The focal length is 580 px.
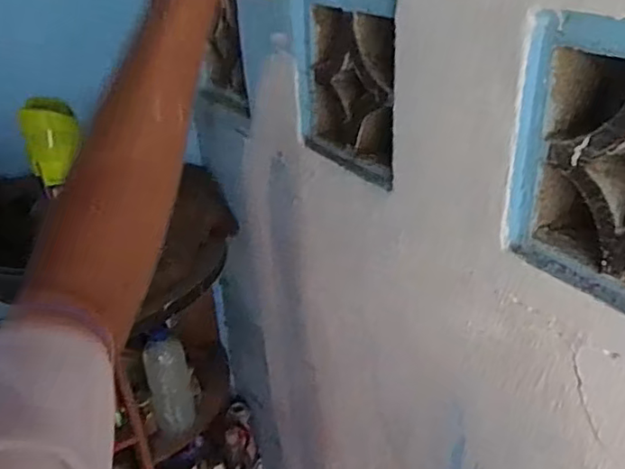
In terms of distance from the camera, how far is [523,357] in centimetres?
51.0

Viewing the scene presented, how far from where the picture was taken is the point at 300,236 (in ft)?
2.817

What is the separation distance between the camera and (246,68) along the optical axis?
0.829 meters

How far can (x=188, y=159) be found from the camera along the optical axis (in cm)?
108.1

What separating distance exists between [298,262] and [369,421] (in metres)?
0.258

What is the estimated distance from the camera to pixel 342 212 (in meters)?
0.722

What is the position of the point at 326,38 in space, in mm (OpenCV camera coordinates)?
(16, -226, 671)

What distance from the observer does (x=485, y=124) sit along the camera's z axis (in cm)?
47.8

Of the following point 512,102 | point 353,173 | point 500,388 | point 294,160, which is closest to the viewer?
point 512,102

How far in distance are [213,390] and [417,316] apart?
60.8 centimetres

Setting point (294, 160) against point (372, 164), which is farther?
point (294, 160)

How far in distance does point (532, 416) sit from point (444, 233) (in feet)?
0.617

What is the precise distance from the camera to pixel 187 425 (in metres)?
1.048

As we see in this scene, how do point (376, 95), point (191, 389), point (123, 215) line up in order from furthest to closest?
point (191, 389), point (376, 95), point (123, 215)

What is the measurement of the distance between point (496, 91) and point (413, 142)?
12.5 cm

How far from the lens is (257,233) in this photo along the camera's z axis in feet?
3.283

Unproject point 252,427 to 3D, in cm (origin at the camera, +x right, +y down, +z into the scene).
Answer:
(-13.8, 44.6, 135.5)

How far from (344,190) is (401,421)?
0.315 m

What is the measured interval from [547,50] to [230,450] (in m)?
1.075

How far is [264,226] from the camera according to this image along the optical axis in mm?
967

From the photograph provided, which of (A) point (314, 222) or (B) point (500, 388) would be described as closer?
(B) point (500, 388)

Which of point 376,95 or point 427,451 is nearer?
point 376,95

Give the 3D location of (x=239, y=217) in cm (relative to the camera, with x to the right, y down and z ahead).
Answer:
(-12.8, -2.9, 103.4)
